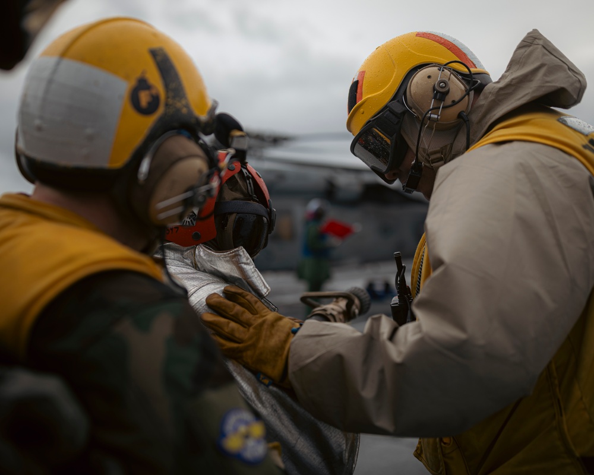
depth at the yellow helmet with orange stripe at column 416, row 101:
45 in
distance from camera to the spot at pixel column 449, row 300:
33 in
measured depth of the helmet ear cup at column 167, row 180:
30 in
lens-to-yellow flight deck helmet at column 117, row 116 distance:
29 in
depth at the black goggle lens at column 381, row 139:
47 in
